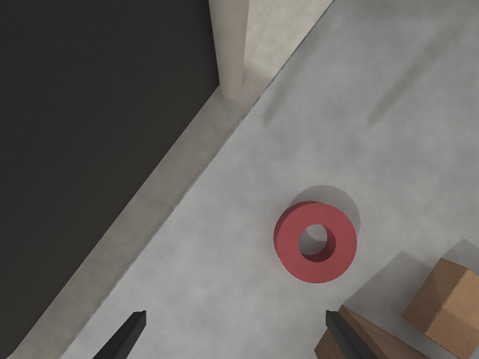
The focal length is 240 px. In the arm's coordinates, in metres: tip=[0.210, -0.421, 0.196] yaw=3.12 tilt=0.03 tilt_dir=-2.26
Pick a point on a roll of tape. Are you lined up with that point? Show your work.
Roll of tape: pixel (333, 249)
Where the gripper would land: (234, 238)
Gap right in the image: about 0.084 m
Gap up in the image: about -0.005 m
Image right, in the arm's axes = (cos(yaw), sin(yaw)) = (cos(3.12), sin(3.12)) = (-1.000, 0.022)
Image up, in the arm's axes = (-sin(yaw), cos(yaw)) = (-0.022, -1.000)
Move = gap right * image right + gap up * image up = 0.084 * (-1.000, 0.022) + (-0.005) * (-0.022, -1.000) = (-0.084, 0.007) m
New position = tip + move = (0.210, -0.421) + (-0.084, 0.007) = (0.126, -0.414) m
Distance to move = sqrt((-0.084)^2 + 0.007^2) = 0.084 m
Lined up (within 0.02 m)? 0.084 >= 0.02, so no
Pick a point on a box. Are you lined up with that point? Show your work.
Box: pixel (448, 308)
Where the gripper would land: (234, 238)
Gap right in the image: about 0.175 m
Gap up in the image: about -0.050 m
Image right, in the arm's axes = (cos(yaw), sin(yaw)) = (cos(3.12), sin(3.12)) = (-1.000, 0.022)
Image up, in the arm's axes = (-sin(yaw), cos(yaw)) = (-0.022, -1.000)
Move = gap right * image right + gap up * image up = 0.175 * (-1.000, 0.022) + (-0.050) * (-0.022, -1.000) = (-0.174, 0.054) m
New position = tip + move = (0.210, -0.421) + (-0.174, 0.054) = (0.036, -0.367) m
Distance to move = sqrt((-0.174)^2 + 0.054^2) = 0.182 m
Lined up (within 0.02 m)? 0.182 >= 0.02, so no
